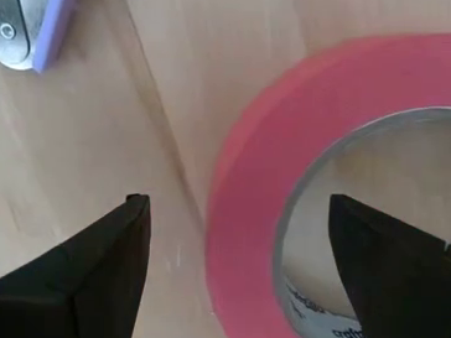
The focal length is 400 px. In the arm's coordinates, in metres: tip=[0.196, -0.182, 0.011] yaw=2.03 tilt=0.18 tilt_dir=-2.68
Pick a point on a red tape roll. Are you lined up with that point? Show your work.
Red tape roll: at (415, 187)
Where the gripper would land: (243, 216)
Offset right in the image ≈ 0.059 m
Offset up in the image ≈ 0.001 m
Image right, in the arm's axes = (cos(yaw), sin(yaw)) = (cos(2.03), sin(2.03)) = (-0.443, 0.896)
Image up, in the arm's axes = (-sin(yaw), cos(yaw)) = (-0.896, -0.443)
Move = offset right * image right + offset up * image up = 0.059 * (-0.443, 0.896) + 0.001 * (-0.896, -0.443) = (-0.027, 0.052) m
Goal = tip + move = (0.196, -0.182) + (-0.027, 0.052) = (0.169, -0.130) m
Distance to move = sqrt((-0.027)^2 + 0.052^2) = 0.059 m
Lined up (within 0.02 m)? 0.059 >= 0.02, so no
